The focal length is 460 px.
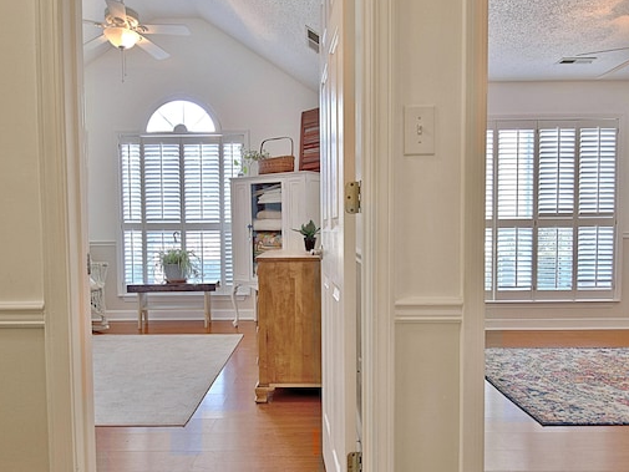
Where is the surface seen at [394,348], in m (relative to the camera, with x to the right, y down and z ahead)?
(0.22, 0.31, 1.26)

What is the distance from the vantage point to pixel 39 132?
4.23 feet

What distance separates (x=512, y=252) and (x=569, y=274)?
678 mm

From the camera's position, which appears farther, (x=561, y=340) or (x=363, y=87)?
(x=561, y=340)

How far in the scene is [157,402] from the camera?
295 centimetres

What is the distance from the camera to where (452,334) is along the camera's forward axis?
1.26 metres

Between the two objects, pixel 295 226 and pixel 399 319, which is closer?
pixel 399 319

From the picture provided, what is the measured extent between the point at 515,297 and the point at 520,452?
9.93 ft

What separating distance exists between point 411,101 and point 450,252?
0.42 m

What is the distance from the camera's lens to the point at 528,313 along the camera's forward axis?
5035 millimetres

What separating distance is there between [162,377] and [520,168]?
412 centimetres

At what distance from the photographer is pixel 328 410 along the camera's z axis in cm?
195

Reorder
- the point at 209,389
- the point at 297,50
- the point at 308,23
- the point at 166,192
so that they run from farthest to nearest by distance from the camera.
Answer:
1. the point at 166,192
2. the point at 297,50
3. the point at 308,23
4. the point at 209,389

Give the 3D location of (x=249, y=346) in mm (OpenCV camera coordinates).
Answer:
(-619, 1065, 4410)

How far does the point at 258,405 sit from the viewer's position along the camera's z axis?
2.92 m

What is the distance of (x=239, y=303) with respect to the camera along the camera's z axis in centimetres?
569

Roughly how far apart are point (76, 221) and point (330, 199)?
946 millimetres

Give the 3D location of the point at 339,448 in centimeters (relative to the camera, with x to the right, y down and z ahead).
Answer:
(9, 73, 156)

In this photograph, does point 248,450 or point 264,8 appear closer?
point 248,450

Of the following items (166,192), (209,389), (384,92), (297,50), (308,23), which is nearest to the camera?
(384,92)

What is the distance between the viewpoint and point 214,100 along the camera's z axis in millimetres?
5699

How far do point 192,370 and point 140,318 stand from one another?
194 centimetres

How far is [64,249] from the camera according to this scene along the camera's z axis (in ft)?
4.23
